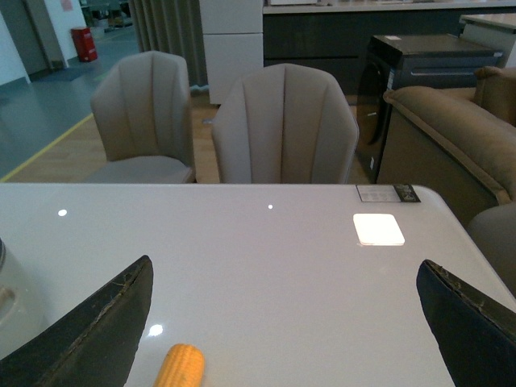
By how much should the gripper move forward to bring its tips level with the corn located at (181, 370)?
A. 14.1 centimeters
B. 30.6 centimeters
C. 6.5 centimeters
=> A
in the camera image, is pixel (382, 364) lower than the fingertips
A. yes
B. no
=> A
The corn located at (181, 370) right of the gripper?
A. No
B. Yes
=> A
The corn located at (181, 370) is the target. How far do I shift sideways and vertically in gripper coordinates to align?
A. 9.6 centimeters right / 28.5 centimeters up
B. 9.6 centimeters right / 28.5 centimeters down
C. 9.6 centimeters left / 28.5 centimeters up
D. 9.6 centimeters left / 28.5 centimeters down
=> D
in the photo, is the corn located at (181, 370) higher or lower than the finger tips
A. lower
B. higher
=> A
